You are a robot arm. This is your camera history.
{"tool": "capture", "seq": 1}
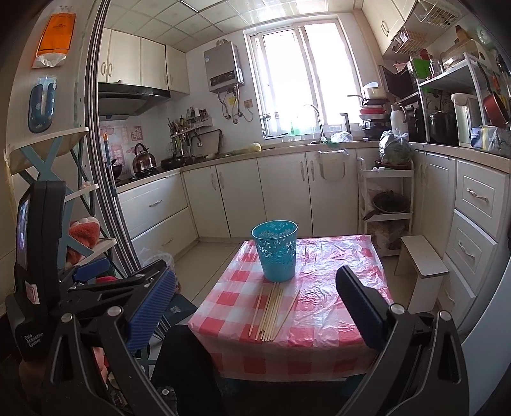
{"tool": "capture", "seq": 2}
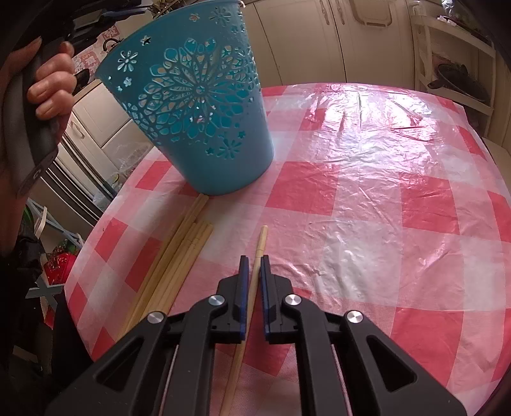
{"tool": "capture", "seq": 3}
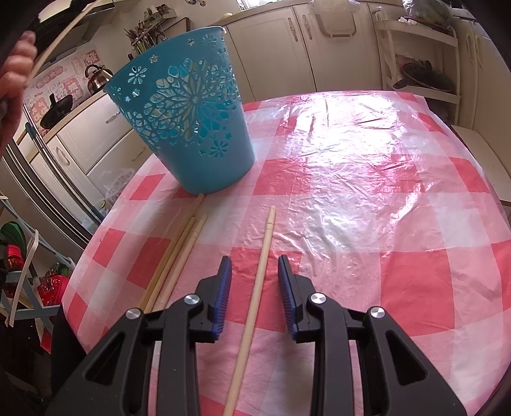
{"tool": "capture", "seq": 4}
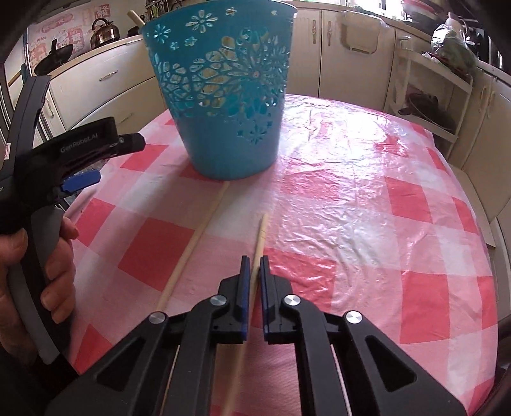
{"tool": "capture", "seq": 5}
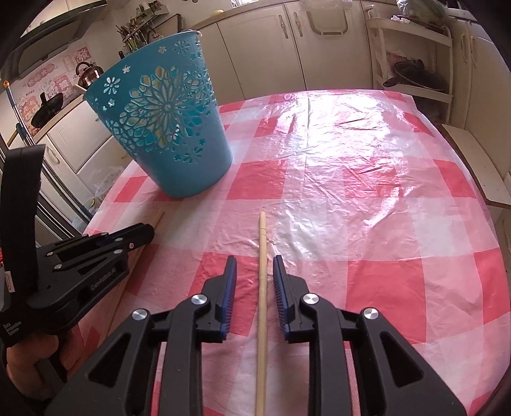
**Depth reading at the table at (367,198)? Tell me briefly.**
Depth: 5.6 in.

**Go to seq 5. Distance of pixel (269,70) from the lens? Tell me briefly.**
Roughly 33.6 in.

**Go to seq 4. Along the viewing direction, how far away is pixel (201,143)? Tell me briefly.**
About 6.2 in from the camera.

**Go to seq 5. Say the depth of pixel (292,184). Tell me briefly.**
Somewhere near 7.0 in.

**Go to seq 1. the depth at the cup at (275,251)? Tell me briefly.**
Roughly 20.9 in.

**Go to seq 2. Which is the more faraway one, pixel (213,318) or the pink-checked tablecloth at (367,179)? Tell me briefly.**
It's the pink-checked tablecloth at (367,179).

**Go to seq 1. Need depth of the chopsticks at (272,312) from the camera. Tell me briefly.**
That's 18.0 in.

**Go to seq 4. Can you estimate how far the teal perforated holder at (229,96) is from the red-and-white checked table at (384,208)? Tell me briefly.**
Somewhere around 6.5 in.

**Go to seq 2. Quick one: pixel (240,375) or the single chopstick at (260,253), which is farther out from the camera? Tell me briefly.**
The single chopstick at (260,253) lies farther out.

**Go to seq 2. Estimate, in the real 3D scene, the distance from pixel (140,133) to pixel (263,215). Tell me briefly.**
I get 49.6 in.

